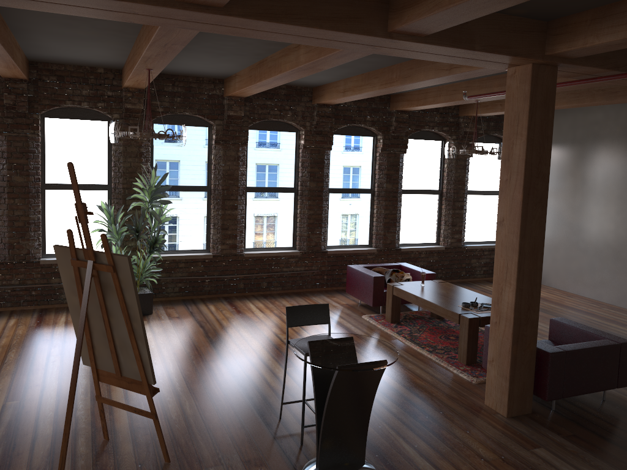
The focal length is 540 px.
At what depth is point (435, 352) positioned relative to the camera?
6366 mm

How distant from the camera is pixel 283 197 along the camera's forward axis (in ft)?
29.7

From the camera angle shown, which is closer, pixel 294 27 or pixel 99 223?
pixel 294 27

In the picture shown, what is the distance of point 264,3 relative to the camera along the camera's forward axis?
3.46 m

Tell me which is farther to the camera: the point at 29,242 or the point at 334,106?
the point at 334,106

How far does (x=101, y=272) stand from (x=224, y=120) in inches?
199

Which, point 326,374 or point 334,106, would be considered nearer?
point 326,374

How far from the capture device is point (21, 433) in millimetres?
4227

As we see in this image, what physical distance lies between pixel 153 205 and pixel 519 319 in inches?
194

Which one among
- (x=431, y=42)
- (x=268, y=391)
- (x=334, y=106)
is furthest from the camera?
(x=334, y=106)

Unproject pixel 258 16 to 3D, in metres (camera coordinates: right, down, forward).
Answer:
(-0.35, -1.23, 3.46)

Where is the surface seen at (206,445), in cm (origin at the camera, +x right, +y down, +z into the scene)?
(-82, 181, 416)

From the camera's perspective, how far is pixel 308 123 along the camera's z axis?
886cm

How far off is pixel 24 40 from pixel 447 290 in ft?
19.3

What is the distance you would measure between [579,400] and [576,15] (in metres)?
3.54

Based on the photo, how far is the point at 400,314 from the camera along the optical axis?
7.93 meters

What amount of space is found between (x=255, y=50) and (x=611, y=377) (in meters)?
4.87

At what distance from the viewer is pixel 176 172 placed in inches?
329

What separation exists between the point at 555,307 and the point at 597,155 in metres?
2.75

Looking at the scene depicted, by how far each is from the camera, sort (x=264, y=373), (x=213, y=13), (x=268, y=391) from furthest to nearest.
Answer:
(x=264, y=373) > (x=268, y=391) > (x=213, y=13)

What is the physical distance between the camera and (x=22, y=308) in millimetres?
7511

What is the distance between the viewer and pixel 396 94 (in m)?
9.24

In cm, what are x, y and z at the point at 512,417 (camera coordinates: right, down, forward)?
(177, 184, 482)
